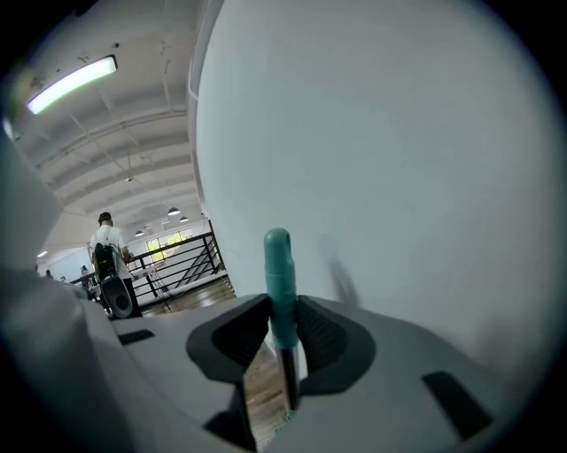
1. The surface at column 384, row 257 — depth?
0.070 m.
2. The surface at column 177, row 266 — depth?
2.571 m.
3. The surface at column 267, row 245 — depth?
0.098 m.
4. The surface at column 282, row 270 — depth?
0.097 m.
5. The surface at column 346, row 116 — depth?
0.064 m.
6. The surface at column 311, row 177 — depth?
0.103 m.
